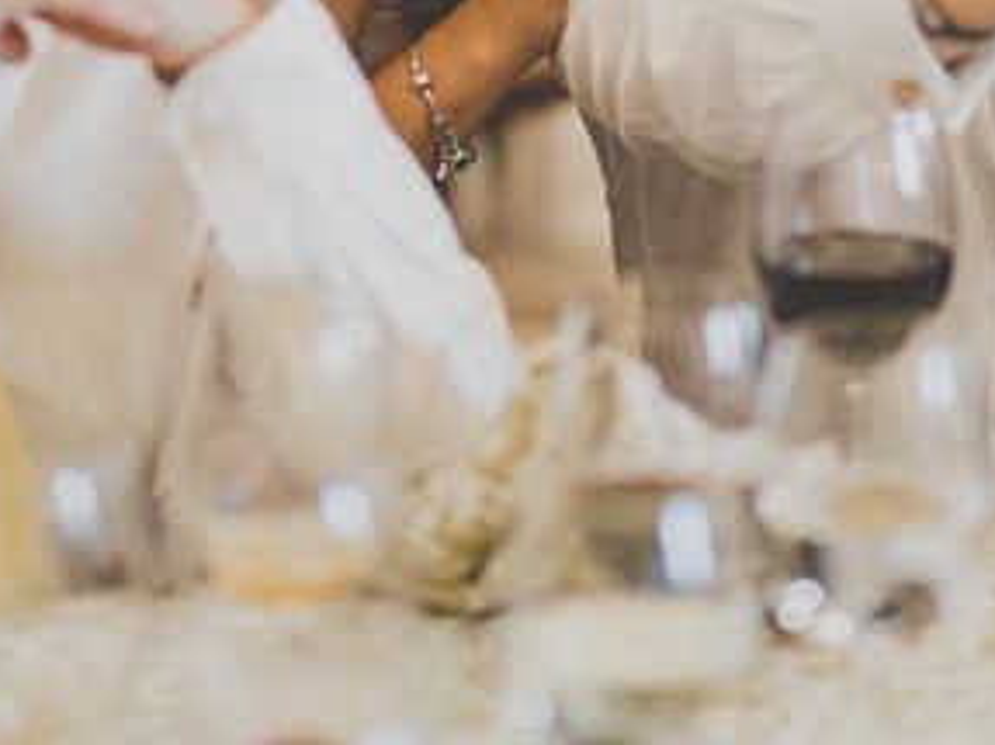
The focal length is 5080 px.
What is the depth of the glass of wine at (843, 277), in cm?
224.1
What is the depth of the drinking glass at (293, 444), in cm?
198.1
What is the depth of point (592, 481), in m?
2.04
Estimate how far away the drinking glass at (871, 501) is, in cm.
205.2
